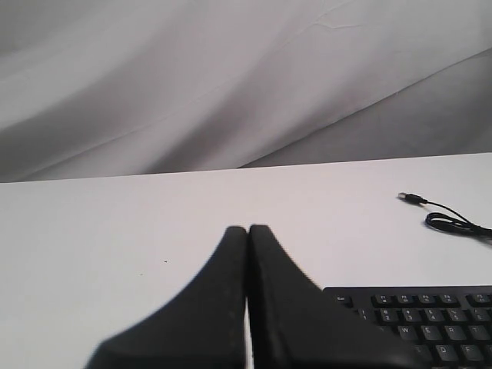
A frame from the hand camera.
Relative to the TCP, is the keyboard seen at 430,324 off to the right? Yep
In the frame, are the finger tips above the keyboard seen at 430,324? Yep
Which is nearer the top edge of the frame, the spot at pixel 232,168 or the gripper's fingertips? The spot at pixel 232,168
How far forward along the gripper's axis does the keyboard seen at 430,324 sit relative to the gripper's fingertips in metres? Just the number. 0.126
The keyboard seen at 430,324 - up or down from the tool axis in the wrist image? down
